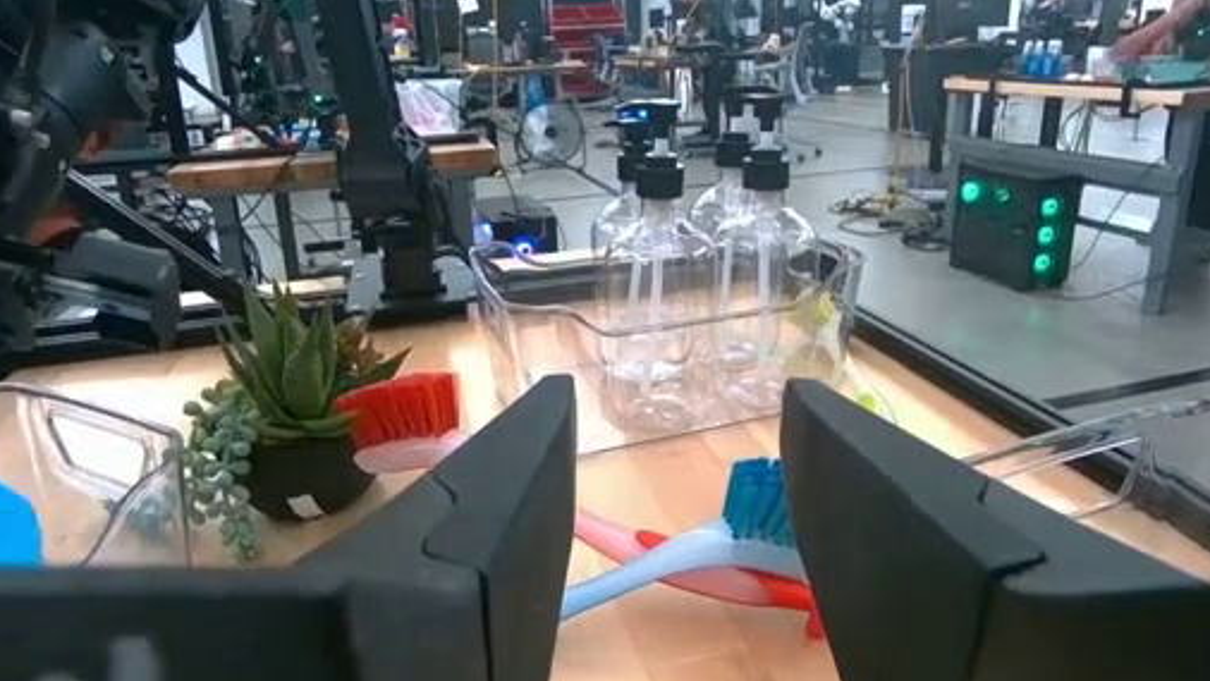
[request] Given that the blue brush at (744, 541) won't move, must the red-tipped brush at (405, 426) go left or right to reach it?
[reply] Right.
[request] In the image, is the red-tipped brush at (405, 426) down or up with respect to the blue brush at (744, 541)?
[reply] Up.
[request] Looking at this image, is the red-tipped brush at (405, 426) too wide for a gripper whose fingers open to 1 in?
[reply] Yes.
